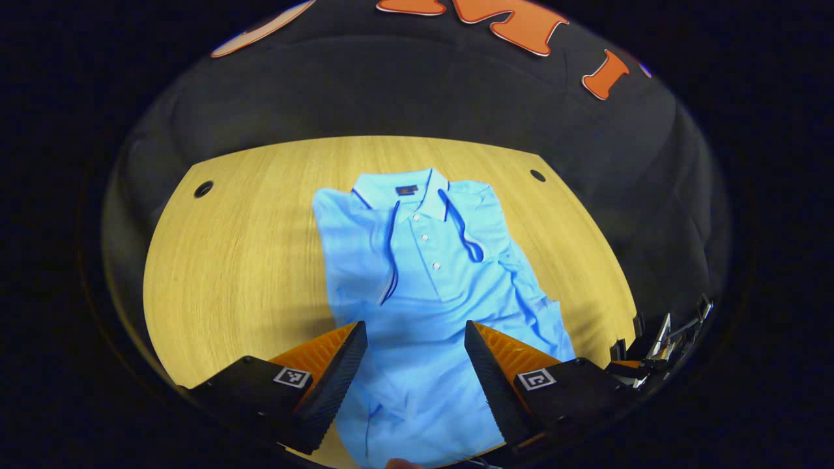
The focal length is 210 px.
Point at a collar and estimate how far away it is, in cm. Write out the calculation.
Position in the image: (374, 187)
Edges: (359, 197), (440, 193)
Size in pixels = √((440 - 359)² + (197 - 193)²) = 81 px
True size ≈ 13.8 cm
Distance = focal length · true size / size in pixels = 210 · 13.8 / 81 = 35.8 cm
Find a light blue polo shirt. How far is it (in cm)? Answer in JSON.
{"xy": [430, 269], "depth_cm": 27.7}
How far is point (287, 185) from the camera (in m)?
0.316
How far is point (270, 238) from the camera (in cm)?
25.4
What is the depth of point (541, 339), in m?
0.235
